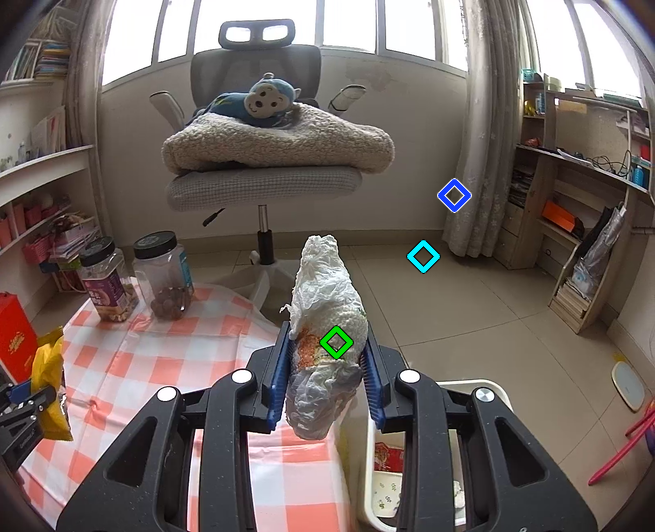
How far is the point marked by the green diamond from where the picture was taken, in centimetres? 9.8 centimeters.
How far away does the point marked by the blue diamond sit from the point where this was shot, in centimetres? 119.6 centimeters.
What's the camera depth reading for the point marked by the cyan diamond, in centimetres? 129.7 centimeters.
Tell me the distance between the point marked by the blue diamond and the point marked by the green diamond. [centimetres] 135.5 centimeters.
